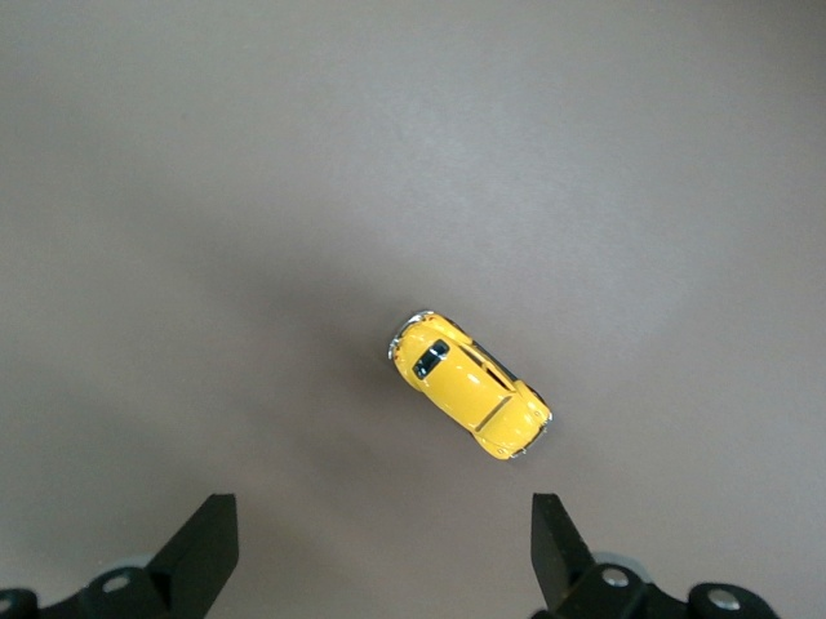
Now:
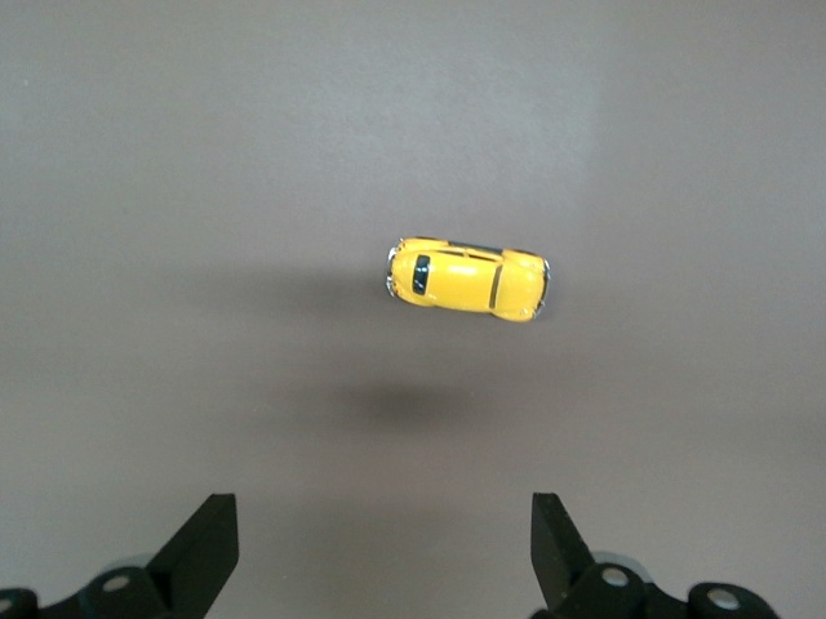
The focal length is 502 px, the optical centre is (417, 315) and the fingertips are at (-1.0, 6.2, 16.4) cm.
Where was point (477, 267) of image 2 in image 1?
[486, 384]
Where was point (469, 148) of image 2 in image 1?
[544, 268]
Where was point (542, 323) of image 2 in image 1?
[511, 468]
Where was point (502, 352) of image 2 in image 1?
[456, 471]
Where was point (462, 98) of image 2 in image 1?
[566, 219]
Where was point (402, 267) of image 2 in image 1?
[416, 338]
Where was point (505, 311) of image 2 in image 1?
[485, 438]
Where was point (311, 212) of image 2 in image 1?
[363, 230]
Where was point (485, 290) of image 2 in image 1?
[482, 411]
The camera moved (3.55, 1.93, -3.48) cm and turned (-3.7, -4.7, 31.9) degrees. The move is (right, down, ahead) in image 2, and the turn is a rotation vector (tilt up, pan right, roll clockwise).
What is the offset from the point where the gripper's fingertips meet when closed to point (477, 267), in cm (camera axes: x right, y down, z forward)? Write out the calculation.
Match in image 1: (486, 384)
Lens distortion: small
Without the rotation = (486, 384) rotated by (3.7, 4.7, -31.9) degrees = (544, 295)
Parallax in x = 544 − 477 = 67 px
Pixels from centre = 544 − 417 = 127 px
Depth = (focal length × move right − pixels from centre × move ahead) / parallax = (502 × 3.55 − 127 × (-3.48)) / 67 = (1782.1 − (-441.96)) / 67 = 2224.06 / 67 = 33.2 cm
Right of the camera = (x − centre x) × depth / focal length = (477 − 417) × 33.2 / 502 = 4.0 cm
Down from the camera = (y − centre y) × depth / focal length = (267 − 315) × 33.2 / 502 = -3.2 cm
From the fingertips = (right, down, depth) − fingertips = (4.0, -3.2, 33.2) − (-1.0, 6.2, 16.4) = (5.0, -9.4, 16.8) cm
Would closing now pinch that exact spot? no
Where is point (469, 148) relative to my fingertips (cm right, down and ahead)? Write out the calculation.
Match in image 1: (544, 268)
Lens distortion: small
Without the rotation = (544, 268) rotated by (3.7, 4.7, -31.9) degrees = (534, 162)
Parallax in x = 534 − 469 = 65 px
Pixels from centre = 534 − 417 = 117 px
Depth = (focal length × move right − pixels from centre × move ahead) / parallax = (502 × 3.55 − 117 × (-3.48)) / 65 = (1782.1 − (-407.16)) / 65 = 2189.26 / 65 = 33.7 cm
Right of the camera = (x − centre x) × depth / focal length = (469 − 417) × 33.7 / 502 = 3.5 cm
Down from the camera = (y − centre y) × depth / focal length = (148 − 315) × 33.7 / 502 = -11.2 cm
From the fingertips = (right, down, depth) − fingertips = (3.5, -11.2, 33.7) − (-1.0, 6.2, 16.4) = (4.5, -17.4, 17.3) cm
Would closing now pinch that exact spot? no
